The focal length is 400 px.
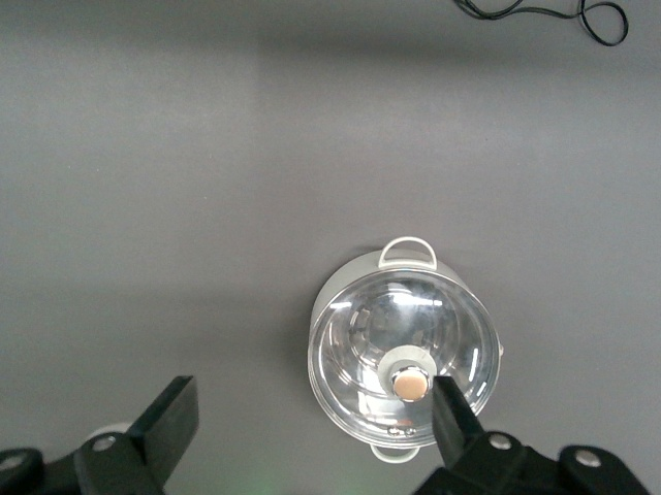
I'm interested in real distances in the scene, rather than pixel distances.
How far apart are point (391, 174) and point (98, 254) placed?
464 millimetres

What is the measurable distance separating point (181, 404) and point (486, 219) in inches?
21.75

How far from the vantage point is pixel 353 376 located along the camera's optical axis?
1.817 ft

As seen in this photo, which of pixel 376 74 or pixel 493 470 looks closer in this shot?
pixel 493 470

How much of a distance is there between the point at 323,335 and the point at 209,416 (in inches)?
11.73

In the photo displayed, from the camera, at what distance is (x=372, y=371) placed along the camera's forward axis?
592mm

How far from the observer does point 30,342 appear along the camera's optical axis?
2.087 ft

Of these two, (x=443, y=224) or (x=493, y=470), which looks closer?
(x=493, y=470)

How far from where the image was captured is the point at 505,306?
623 millimetres

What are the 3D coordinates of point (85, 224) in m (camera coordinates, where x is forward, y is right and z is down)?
(0.604, -0.378, -0.038)

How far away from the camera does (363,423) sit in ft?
1.662

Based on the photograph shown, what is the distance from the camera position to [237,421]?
0.659 metres

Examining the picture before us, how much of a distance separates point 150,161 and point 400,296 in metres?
0.420

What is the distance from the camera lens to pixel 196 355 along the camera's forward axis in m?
0.640

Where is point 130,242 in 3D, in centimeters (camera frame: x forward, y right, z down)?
(60.8, -31.0, -0.9)

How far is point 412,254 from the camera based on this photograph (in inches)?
20.13

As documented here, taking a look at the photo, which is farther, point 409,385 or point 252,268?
point 252,268

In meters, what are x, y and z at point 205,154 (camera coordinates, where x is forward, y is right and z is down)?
(0.585, -0.189, -0.139)

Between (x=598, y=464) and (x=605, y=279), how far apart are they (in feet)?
2.088

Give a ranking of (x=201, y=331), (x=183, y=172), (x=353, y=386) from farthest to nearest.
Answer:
(x=201, y=331), (x=183, y=172), (x=353, y=386)

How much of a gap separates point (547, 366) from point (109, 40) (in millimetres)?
824

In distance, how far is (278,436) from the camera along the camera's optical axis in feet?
2.179

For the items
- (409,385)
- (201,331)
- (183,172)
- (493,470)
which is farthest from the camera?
(201,331)
